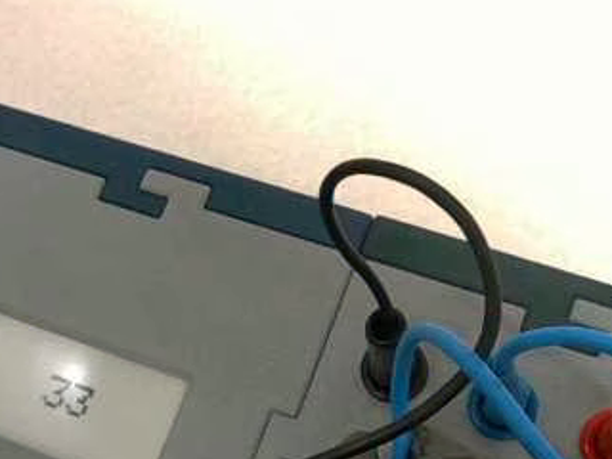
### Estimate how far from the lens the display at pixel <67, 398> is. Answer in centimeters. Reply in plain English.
Roughly 17.8 cm.

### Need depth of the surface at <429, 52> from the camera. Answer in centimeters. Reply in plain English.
The camera is 29.9 cm from the surface at <429, 52>.

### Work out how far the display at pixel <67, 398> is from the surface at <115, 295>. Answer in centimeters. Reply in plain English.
Close to 2.5 cm.

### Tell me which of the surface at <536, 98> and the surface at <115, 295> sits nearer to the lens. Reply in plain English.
I'd say the surface at <115, 295>.

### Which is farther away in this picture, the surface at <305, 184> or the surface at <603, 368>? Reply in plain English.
I'd go with the surface at <305, 184>.

